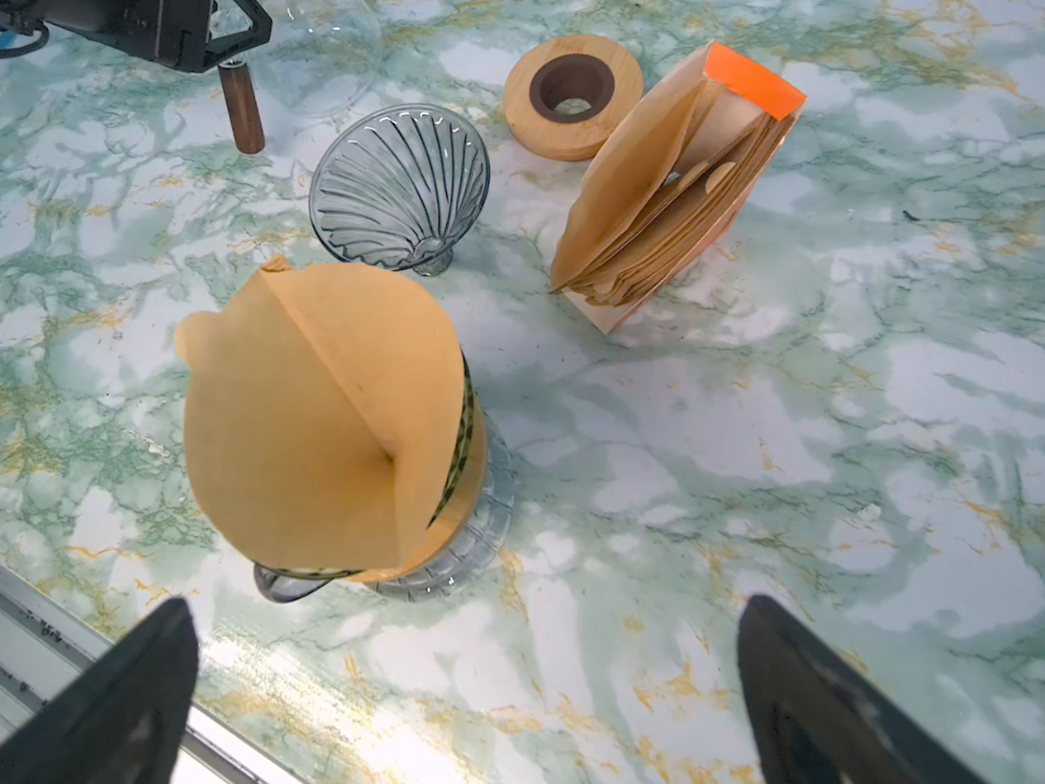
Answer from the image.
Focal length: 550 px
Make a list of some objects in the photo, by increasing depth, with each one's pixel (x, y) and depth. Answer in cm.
- brown paper coffee filter: [324, 402]; 21.9 cm
- brown tape roll: [599, 71]; 39.7 cm

